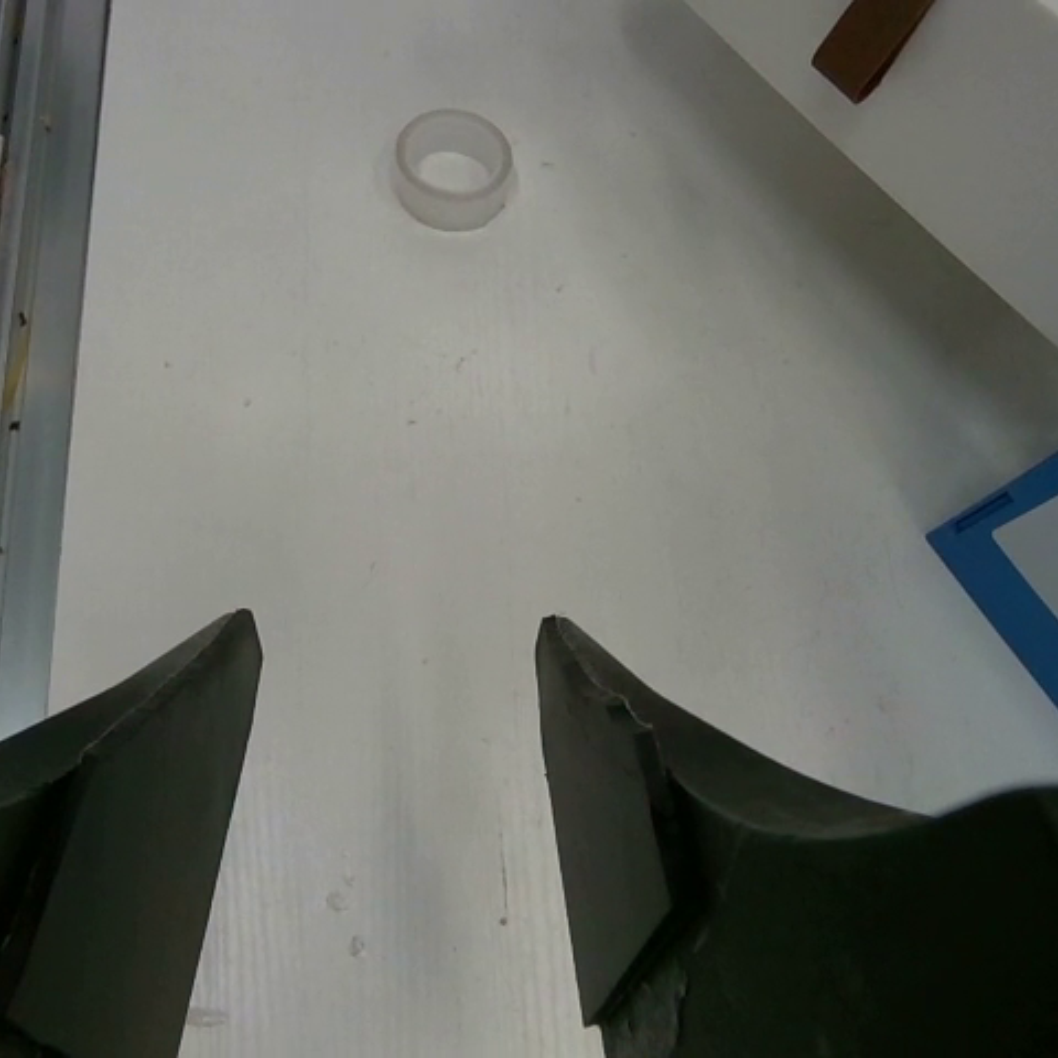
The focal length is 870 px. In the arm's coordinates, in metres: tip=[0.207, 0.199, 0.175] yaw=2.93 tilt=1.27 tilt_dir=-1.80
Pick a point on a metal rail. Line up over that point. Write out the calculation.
Metal rail: pixel (36, 333)
Where the gripper would land: (388, 761)
Offset right in the image ≈ -0.154 m
Offset up in the image ≈ 0.175 m
Image right, in the arm's axes = (cos(yaw), sin(yaw)) = (cos(2.93), sin(2.93)) = (-0.978, 0.210)
Image up, in the arm's axes = (-sin(yaw), cos(yaw)) = (-0.210, -0.978)
Move = offset right × image right + offset up × image up = -0.154 × (-0.978, 0.210) + 0.175 × (-0.210, -0.978) = (0.114, -0.203) m
New position = tip + move = (0.207, 0.199) + (0.114, -0.203) = (0.321, -0.004) m
Distance to move = √(0.114² + (-0.203)²) = 0.233 m
Lined up already (within 0.02 m)? 0.233 ≥ 0.02, so no
